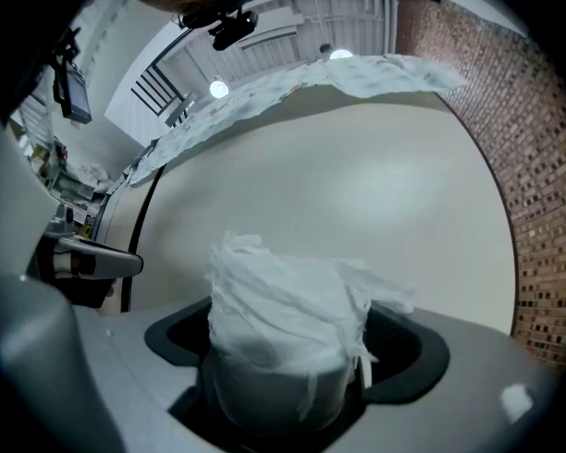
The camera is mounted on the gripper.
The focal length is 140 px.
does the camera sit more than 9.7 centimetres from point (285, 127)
Yes.
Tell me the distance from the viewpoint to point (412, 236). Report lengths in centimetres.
10.4 centimetres.
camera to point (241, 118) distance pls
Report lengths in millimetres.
253 millimetres.
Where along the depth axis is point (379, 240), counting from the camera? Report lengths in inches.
4.6 inches.
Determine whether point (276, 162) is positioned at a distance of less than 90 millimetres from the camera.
No.
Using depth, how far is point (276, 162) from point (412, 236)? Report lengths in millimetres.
196 millimetres.
